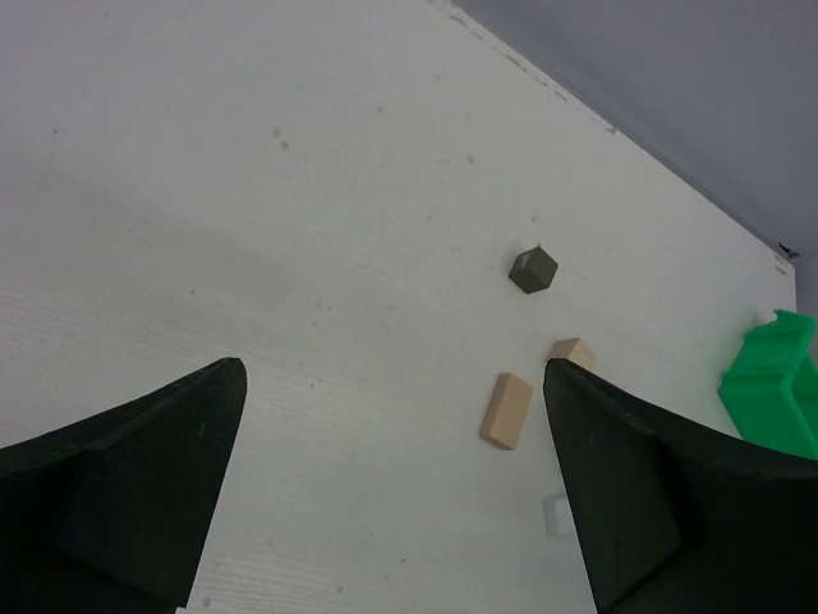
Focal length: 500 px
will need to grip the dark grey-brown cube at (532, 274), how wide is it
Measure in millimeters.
39 mm
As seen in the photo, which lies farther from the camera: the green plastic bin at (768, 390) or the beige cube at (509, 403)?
the green plastic bin
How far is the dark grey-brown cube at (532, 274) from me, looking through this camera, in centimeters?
45.7 cm
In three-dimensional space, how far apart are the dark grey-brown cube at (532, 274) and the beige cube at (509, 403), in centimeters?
11.9 cm
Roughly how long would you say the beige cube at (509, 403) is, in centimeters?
6.3 cm
